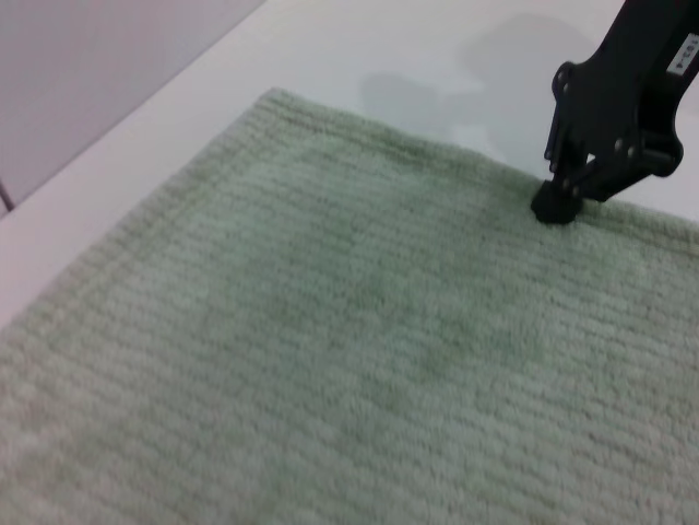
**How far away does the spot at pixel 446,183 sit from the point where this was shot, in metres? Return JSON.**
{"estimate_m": 0.357}

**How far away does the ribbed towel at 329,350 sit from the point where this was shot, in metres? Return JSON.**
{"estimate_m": 0.290}

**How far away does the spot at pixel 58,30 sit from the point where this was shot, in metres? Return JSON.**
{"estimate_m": 0.342}

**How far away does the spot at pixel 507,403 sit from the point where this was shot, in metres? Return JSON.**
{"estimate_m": 0.274}

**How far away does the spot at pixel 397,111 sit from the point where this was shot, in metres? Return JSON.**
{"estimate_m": 0.401}

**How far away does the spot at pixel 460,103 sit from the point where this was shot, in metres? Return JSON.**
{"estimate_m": 0.405}

